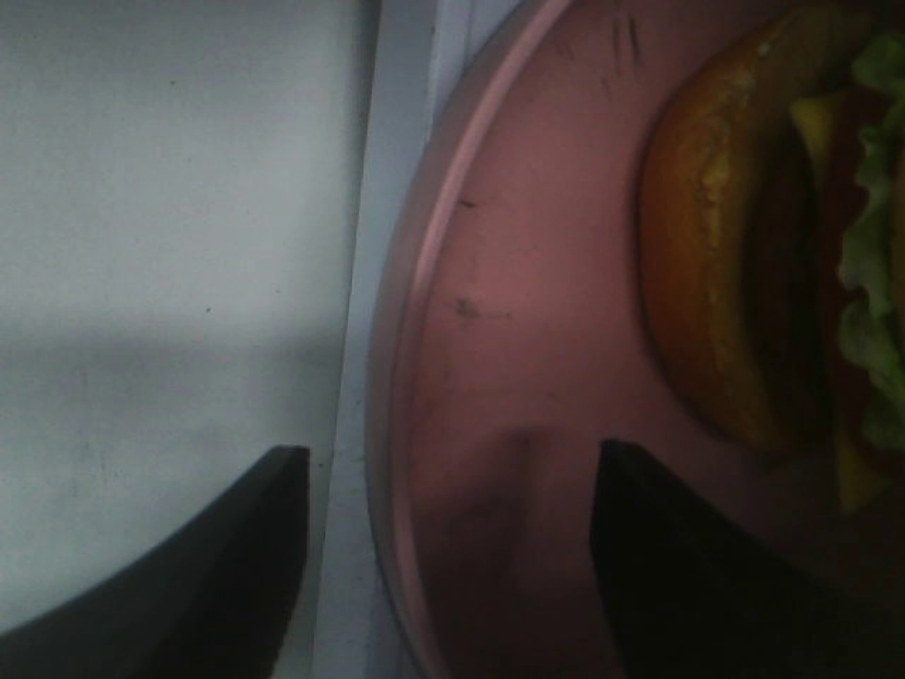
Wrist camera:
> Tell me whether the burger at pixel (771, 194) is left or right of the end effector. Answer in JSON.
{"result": "right"}
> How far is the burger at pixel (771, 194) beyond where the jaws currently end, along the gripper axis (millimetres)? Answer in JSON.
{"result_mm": 53}
